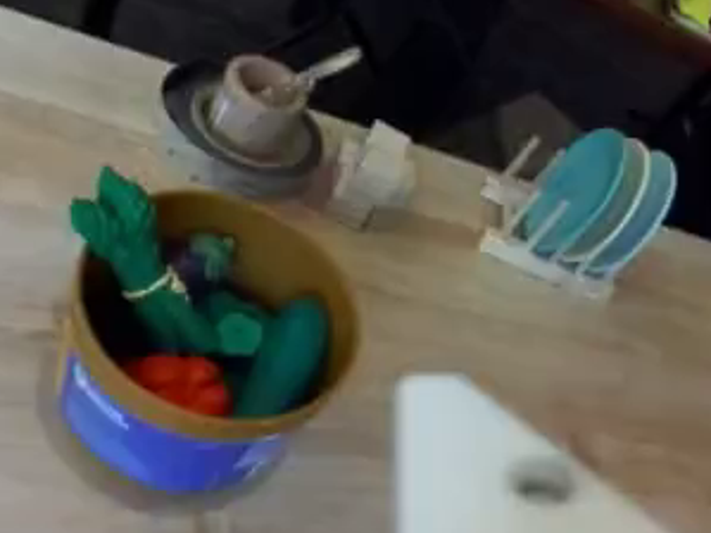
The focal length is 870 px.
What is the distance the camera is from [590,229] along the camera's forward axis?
679 mm

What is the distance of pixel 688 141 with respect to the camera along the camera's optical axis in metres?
2.962

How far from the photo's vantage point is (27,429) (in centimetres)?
46.2

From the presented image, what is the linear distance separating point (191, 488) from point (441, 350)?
0.759 feet

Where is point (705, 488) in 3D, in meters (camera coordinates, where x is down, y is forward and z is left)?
(0.169, 0.630, -0.265)

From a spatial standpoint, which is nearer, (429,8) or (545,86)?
(429,8)

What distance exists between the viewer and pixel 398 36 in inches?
72.44

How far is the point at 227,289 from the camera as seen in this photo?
19.94 inches

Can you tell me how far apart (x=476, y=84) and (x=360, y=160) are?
221.1 cm

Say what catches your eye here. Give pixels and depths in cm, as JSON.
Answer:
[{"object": "holder", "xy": [548, 262], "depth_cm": 70.9}]

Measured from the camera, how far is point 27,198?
557 millimetres

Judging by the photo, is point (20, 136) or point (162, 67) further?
point (162, 67)

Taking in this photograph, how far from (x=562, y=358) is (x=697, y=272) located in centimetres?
25.4

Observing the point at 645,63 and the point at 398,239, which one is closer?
the point at 398,239

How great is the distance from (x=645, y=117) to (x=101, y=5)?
2.697 metres

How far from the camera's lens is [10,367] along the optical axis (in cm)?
48.1

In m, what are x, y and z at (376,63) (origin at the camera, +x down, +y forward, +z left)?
(-0.481, 2.054, -0.055)

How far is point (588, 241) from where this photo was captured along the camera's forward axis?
26.70 inches
